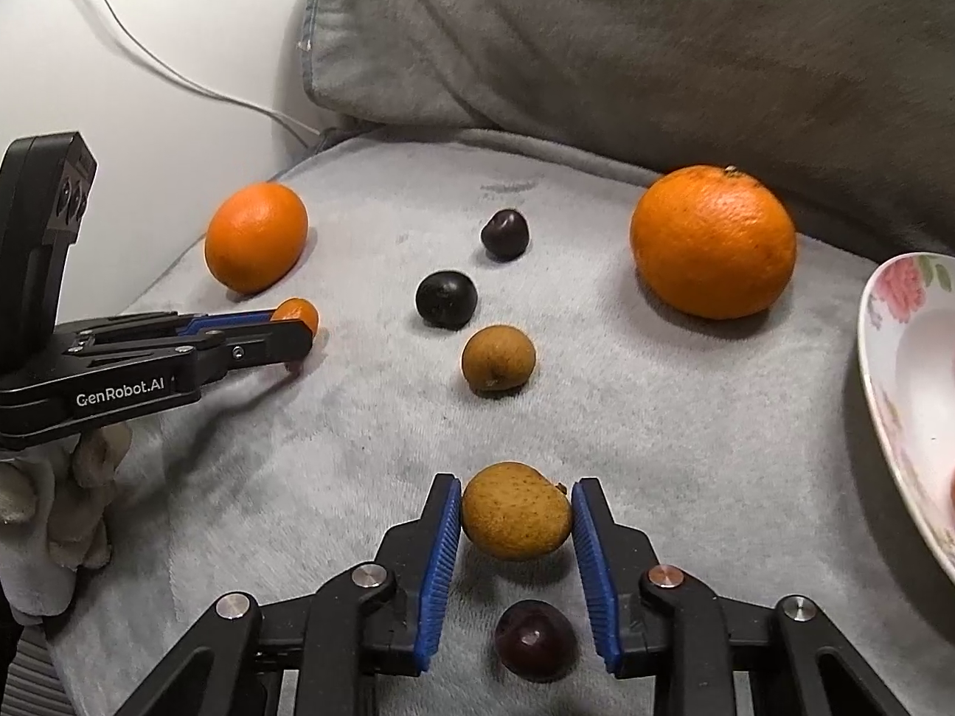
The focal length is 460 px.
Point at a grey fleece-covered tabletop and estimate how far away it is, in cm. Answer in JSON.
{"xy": [694, 439], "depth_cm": 14.8}
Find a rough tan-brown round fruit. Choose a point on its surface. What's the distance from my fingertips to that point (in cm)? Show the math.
Where the fingertips would meet: pixel (514, 499), depth ≈ 12.9 cm
Rough tan-brown round fruit: pixel (518, 521), depth ≈ 10.7 cm
Forward = object depth − fingertip depth = 10.7 − 12.9 = -2.2 cm
Right of the fingertips ≈ 0.1 cm
Down from the fingertips ≈ -0.1 cm
Distance = √(forward² + right² + down²) = √((-2.2)² + 0.1² + (-0.1)²) = 2.2 cm
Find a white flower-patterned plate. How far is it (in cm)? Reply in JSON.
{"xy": [897, 439], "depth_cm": 10.5}
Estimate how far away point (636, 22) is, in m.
0.18
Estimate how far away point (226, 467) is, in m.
0.17
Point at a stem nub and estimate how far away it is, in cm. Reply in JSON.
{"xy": [731, 170], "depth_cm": 15.7}
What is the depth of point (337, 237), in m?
0.27
